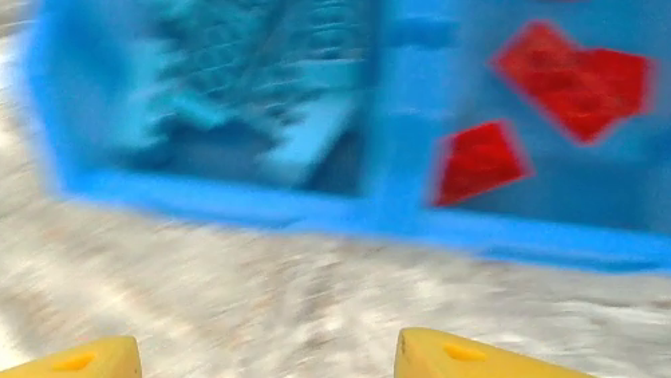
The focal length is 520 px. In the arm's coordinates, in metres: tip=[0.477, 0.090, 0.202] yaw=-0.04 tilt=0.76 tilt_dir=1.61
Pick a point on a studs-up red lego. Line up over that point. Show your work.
Studs-up red lego: at (481, 157)
Spot straight below the gripper: (294, 337)
Gap right in the image ~ 0.098 m
Gap up in the image ~ 0.085 m
Image right, in the arm's axes = (cos(yaw), sin(yaw)) = (cos(-0.04), sin(-0.04)) = (0.999, -0.040)
Image up, in the arm's axes = (-sin(yaw), cos(yaw)) = (0.040, 0.999)
Move = gap right * image right + gap up * image up = 0.098 * (0.999, -0.040) + 0.085 * (0.040, 0.999) = (0.101, 0.081) m
New position = tip + move = (0.477, 0.090) + (0.101, 0.081) = (0.578, 0.171) m
Length of the move = sqrt(0.101**2 + 0.081**2) = 0.129 m
Already lined up (within 0.02 m)? 0.129 >= 0.02, so no
